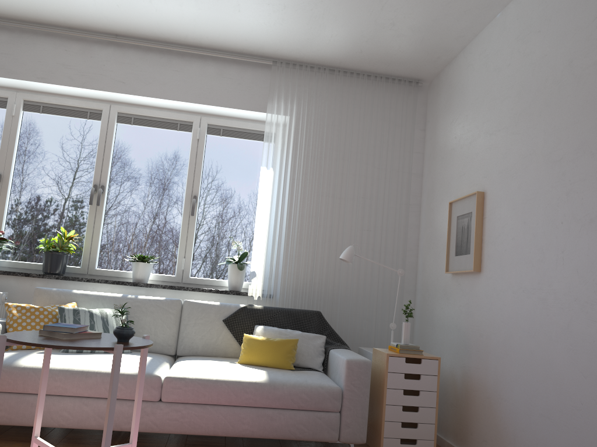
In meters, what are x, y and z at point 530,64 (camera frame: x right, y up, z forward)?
(1.33, 0.97, 2.98)

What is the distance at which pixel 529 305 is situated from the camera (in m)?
2.74

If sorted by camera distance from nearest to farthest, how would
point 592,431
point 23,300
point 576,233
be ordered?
point 592,431
point 576,233
point 23,300

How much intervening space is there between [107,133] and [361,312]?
2.60 metres

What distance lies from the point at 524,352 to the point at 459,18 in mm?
2236

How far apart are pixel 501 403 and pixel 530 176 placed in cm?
128

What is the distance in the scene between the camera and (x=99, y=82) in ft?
13.7

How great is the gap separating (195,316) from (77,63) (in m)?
2.27

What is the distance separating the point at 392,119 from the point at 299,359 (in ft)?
7.26

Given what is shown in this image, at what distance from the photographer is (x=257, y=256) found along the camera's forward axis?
4.15 meters

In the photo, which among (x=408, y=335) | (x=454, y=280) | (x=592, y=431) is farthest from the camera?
(x=454, y=280)

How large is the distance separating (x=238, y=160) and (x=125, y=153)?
96 cm

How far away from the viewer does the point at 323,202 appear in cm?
428

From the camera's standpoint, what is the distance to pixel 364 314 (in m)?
4.24

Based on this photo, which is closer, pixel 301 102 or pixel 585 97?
pixel 585 97

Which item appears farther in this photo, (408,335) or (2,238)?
(2,238)

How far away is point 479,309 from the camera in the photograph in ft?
10.7

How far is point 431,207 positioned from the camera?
4237 millimetres

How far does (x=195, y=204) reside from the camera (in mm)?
4330

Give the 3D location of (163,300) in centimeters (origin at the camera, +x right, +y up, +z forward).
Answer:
(-98, -50, 377)

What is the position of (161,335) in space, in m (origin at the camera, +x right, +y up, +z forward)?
(-0.97, -0.73, 3.65)

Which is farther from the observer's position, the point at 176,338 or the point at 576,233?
the point at 176,338

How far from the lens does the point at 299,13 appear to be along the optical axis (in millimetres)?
3630
